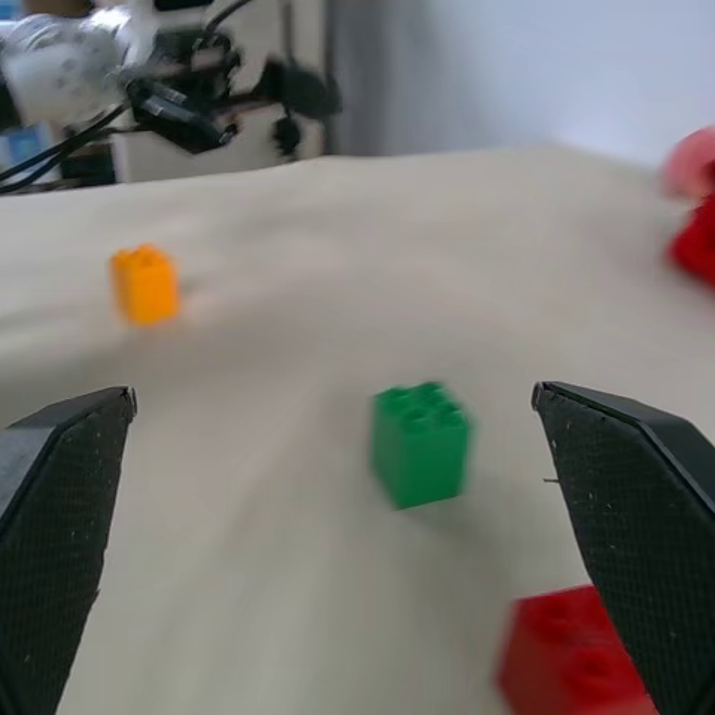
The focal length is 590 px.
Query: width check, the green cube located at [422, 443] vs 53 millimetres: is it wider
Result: No.
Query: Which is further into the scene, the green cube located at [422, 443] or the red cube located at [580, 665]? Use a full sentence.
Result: For the green cube located at [422, 443] versus the red cube located at [580, 665], the deeper object is the green cube.
